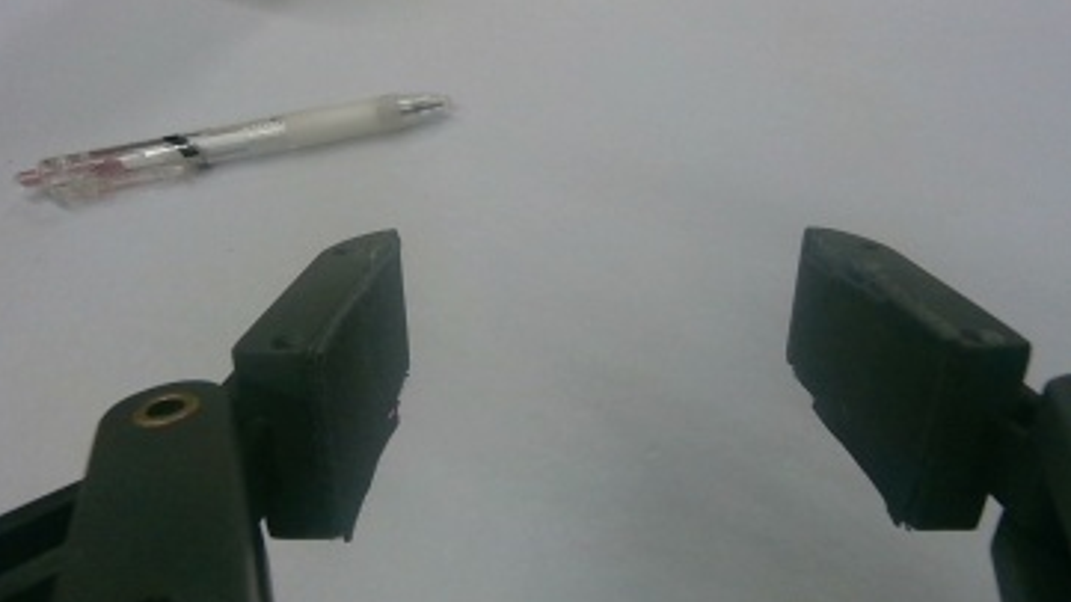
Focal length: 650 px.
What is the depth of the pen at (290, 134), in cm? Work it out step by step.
True size ≈ 14.8 cm
Endpoints: (27, 187), (448, 103)
Apparent size = √((448 − 27)² + (187 − 103)²) = 429 px
Depth = focal length × true size ÷ apparent size = 650 × 14.8 ÷ 429 = 22.4 cm
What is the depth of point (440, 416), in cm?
16.0
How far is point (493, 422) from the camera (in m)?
0.158
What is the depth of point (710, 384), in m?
0.156
